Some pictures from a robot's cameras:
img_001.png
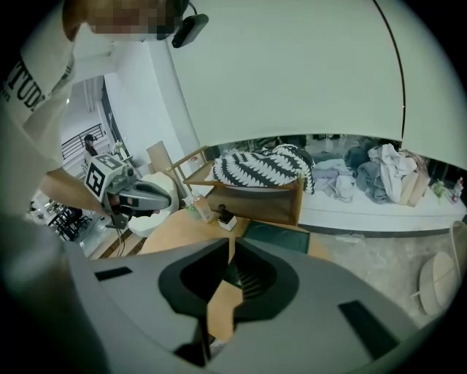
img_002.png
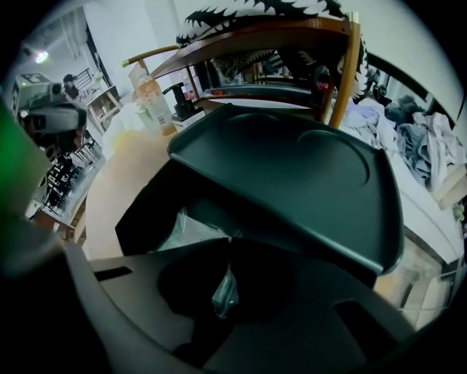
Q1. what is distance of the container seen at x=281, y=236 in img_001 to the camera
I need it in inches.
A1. 14.7

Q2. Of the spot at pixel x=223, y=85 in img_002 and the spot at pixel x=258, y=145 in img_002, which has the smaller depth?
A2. spot at pixel x=258, y=145 in img_002

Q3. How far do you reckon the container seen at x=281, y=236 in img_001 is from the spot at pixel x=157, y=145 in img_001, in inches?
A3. 62.8

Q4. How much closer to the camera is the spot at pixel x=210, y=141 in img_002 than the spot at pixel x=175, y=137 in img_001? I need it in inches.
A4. 32.7

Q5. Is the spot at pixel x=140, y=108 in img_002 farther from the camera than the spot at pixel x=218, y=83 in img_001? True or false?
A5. False

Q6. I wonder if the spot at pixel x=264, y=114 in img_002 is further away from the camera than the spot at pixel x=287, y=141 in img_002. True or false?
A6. True

